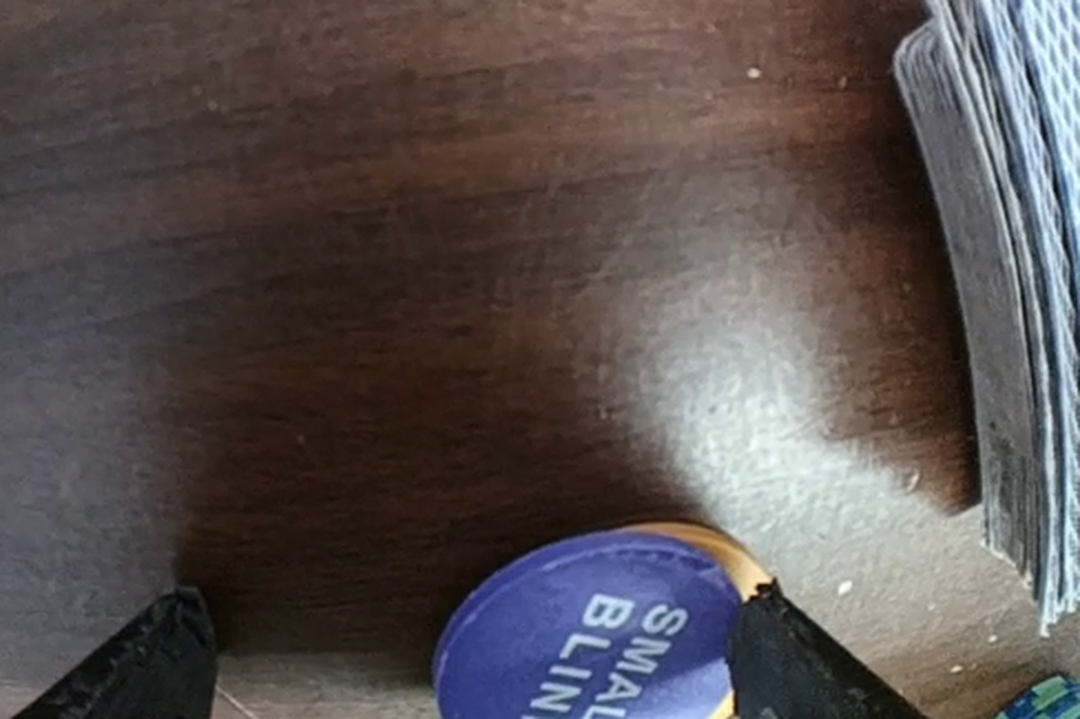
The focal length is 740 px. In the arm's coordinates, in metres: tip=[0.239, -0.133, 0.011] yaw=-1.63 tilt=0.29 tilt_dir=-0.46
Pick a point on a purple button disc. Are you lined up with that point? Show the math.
Purple button disc: at (585, 655)
Going straight down, the gripper lands at: (472, 638)
Error right in the picture: about 0.015 m
Error up in the picture: about -0.002 m
Picture right, in the arm's axes = (cos(yaw), sin(yaw)) = (cos(-1.63), sin(-1.63)) = (-0.059, -0.998)
Picture up, in the arm's axes = (-sin(yaw), cos(yaw)) = (0.998, -0.059)
Move = error right * picture right + error up * picture up = 0.015 * (-0.059, -0.998) + (-0.002) * (0.998, -0.059) = (-0.003, -0.015) m
New position = tip + move = (0.239, -0.133) + (-0.003, -0.015) = (0.236, -0.148) m
Distance to move = sqrt((-0.003)^2 + (-0.015)^2) = 0.015 m
Lined up (within 0.02 m)? 0.015 < 0.02, so yes
